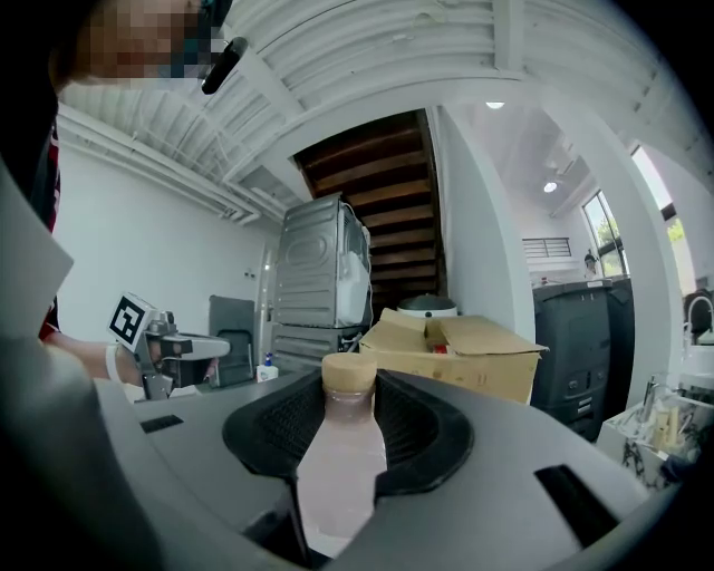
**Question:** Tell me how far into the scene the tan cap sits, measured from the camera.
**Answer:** The camera is 72 mm from the tan cap.

